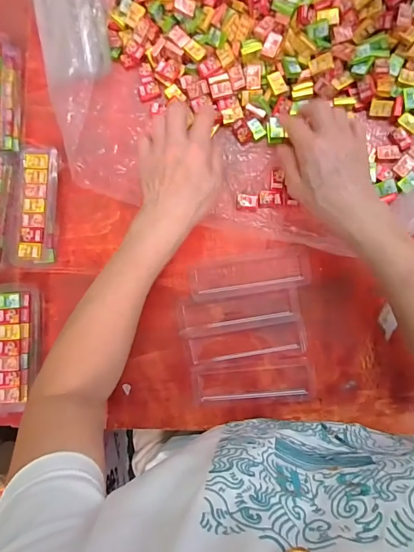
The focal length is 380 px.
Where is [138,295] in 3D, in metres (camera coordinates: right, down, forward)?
(-0.067, 0.019, 0.372)

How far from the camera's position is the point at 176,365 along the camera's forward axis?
17.48 inches

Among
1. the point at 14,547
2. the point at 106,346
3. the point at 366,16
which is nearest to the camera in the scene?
the point at 14,547

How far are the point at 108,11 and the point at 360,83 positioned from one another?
0.32 metres

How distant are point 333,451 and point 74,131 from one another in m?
0.44

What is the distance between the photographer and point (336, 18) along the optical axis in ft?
1.41

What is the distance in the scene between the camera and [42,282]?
1.521 ft

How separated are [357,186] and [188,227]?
0.17 metres

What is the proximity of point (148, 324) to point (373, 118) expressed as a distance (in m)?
0.37

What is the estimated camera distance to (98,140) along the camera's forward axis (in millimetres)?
473

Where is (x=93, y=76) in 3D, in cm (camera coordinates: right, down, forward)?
(-14.1, -24.7, 47.3)

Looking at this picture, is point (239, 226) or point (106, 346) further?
point (239, 226)

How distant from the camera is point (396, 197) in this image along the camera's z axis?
1.452 feet

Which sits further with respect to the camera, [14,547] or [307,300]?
[307,300]

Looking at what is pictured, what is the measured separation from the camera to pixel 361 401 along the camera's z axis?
435 millimetres

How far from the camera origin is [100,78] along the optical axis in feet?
1.57

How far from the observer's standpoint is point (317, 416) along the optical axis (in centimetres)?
43.7

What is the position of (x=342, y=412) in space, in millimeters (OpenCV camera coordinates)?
(154, 155, 435)

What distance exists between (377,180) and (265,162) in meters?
0.13

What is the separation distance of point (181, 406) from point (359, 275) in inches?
10.00

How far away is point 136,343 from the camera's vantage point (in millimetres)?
453

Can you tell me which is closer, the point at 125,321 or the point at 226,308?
the point at 125,321

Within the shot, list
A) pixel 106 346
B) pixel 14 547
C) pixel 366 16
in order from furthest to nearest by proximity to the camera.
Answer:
pixel 366 16
pixel 106 346
pixel 14 547
